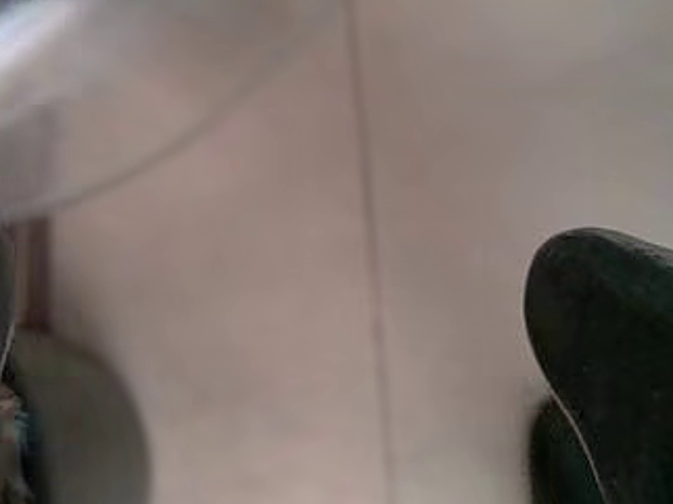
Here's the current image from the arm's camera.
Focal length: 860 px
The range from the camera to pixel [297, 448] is 0.702 m.
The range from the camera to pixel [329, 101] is 0.749 m.
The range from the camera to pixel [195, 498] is 0.706 m.
